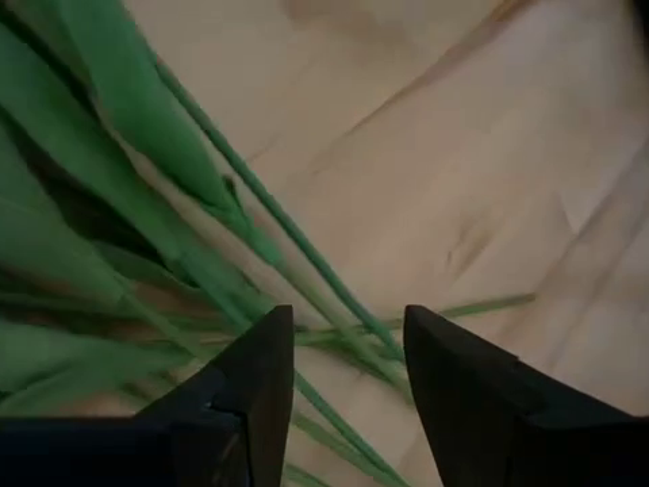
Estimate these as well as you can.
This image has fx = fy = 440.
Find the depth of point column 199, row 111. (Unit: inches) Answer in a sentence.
Point column 199, row 111 lies at roughly 6.2 inches from the camera.
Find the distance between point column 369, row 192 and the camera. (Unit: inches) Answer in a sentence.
The estimated depth of point column 369, row 192 from the camera is 7.7 inches.
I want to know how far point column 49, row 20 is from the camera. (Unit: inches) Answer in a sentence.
The camera is separated from point column 49, row 20 by 5.0 inches.
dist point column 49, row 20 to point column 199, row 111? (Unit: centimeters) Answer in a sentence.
The real-world distance between point column 49, row 20 and point column 199, row 111 is approximately 5.1 centimeters.
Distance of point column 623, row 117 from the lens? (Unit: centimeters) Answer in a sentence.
From the viewpoint of this photo, point column 623, row 117 is 31.0 centimeters away.
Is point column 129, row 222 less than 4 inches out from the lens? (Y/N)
N
